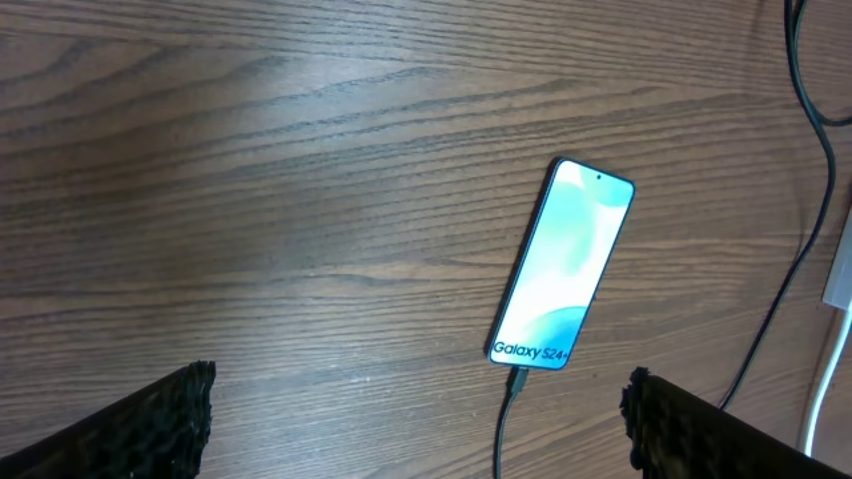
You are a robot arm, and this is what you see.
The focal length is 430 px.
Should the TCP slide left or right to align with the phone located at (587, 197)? Right.
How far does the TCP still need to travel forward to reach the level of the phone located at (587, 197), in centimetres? 22.0 centimetres.
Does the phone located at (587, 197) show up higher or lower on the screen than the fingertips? Higher.
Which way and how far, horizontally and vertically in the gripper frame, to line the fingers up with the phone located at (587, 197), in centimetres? Right by 11.5 centimetres; down by 3.6 centimetres.
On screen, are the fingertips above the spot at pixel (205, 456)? Yes.
